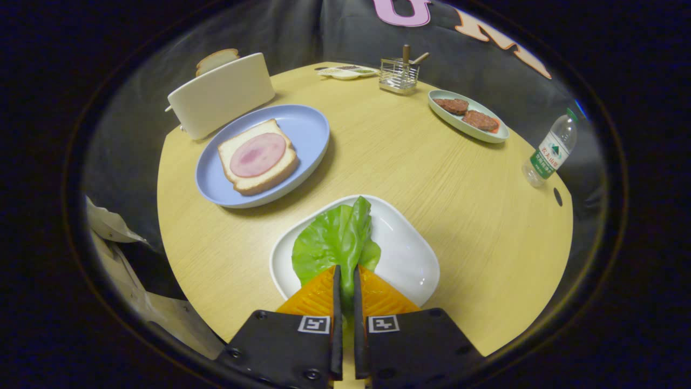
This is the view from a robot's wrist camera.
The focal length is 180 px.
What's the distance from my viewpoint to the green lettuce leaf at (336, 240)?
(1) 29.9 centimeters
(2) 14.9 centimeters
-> 2
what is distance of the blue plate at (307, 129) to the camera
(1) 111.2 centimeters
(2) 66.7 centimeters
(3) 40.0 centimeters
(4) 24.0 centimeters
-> 4
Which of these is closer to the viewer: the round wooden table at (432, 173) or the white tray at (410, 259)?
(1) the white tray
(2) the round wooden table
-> 1
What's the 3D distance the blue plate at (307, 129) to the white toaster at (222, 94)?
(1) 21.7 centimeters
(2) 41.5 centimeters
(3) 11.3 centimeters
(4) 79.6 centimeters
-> 1
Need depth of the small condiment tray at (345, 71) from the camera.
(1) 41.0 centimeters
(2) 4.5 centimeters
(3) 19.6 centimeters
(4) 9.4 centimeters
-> 1
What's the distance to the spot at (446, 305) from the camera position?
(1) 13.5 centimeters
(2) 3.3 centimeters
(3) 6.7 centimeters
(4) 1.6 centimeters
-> 1
